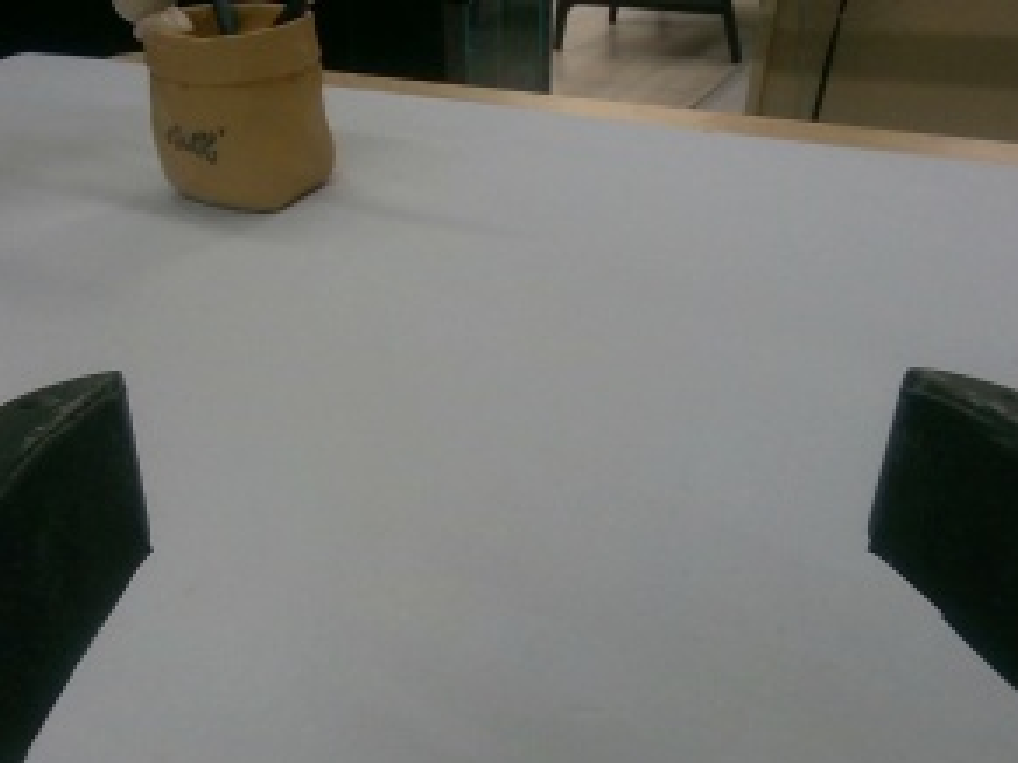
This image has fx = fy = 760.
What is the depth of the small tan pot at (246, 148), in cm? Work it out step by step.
Physical span: about 7.8 cm
Edge pixels: (151, 116), (318, 100)
Span in the image = sqrt((318 - 151)^2 + (116 - 100)^2) = 168 px
Distance = focal length * physical span / span in the image = 760 * 7.8 / 168 = 35.3 cm
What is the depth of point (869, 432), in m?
0.212
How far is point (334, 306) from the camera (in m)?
0.287
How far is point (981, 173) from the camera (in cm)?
34.7
